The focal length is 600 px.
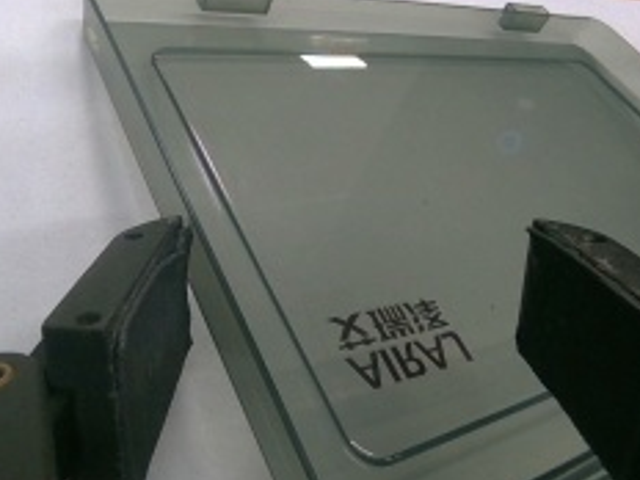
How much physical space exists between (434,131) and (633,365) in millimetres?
118

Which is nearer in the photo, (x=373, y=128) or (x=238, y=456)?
(x=238, y=456)

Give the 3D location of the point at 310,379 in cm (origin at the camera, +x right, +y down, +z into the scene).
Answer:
(-0.2, 2.4, 10.3)

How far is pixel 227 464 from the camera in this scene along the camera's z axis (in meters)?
0.10

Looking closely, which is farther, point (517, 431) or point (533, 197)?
point (533, 197)

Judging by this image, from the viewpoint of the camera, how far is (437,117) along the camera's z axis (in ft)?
0.60

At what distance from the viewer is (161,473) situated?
99mm

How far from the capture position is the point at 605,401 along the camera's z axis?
0.240 feet

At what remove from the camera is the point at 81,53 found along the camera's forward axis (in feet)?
0.46

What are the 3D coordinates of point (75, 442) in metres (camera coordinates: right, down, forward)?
(-0.026, 0.022, 0.062)

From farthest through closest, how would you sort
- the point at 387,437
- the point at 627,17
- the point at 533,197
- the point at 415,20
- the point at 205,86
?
1. the point at 627,17
2. the point at 415,20
3. the point at 533,197
4. the point at 205,86
5. the point at 387,437

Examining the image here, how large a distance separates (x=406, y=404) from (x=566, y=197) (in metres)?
0.11

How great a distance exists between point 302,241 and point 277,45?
7.1 cm

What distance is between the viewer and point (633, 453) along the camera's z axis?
67 mm

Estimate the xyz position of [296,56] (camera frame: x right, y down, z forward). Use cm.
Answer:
(-0.7, -5.2, 17.1)

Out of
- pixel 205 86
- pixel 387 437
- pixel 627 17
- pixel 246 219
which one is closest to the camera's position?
pixel 387 437

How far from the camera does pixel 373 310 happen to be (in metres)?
0.12

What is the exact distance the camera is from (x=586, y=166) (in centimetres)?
20.3

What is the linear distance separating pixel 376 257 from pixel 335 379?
36mm

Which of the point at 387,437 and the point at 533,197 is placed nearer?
the point at 387,437

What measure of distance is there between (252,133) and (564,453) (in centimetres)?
9.5

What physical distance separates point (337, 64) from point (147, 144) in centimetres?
7.7

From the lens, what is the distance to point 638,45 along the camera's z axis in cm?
28.4
